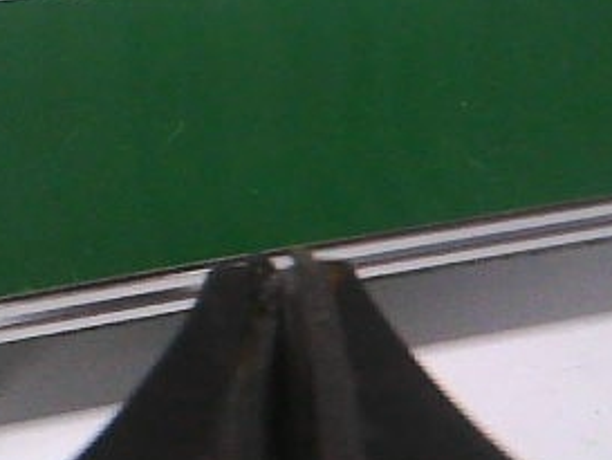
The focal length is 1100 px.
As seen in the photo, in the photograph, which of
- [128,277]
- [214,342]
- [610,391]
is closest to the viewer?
[214,342]

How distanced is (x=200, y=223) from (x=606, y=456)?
0.165 m

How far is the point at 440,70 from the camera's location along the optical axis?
42.7 centimetres

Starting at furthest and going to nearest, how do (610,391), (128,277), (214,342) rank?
(610,391), (128,277), (214,342)

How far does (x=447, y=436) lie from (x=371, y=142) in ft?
1.064

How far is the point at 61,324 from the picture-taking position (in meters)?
0.361

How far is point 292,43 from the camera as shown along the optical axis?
1.421ft

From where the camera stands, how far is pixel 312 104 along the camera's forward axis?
412 millimetres

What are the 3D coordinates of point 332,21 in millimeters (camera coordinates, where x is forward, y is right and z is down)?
(443, 11, -84)

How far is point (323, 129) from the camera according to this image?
40.4cm

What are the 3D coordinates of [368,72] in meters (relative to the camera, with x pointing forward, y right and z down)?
(0.424, 0.024, -0.061)

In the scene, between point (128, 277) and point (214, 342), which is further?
point (128, 277)

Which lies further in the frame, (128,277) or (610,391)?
(610,391)

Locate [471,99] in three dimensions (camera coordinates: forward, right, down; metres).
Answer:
(0.417, 0.063, -0.049)

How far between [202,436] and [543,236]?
0.322m

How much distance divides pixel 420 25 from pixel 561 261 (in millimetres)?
112

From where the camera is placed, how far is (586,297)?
0.450 meters

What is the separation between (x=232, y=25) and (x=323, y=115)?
0.063m

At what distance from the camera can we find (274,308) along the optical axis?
103mm

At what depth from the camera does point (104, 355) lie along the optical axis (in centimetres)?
42.4

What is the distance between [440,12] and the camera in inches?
17.71

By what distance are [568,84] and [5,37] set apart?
22.1 centimetres
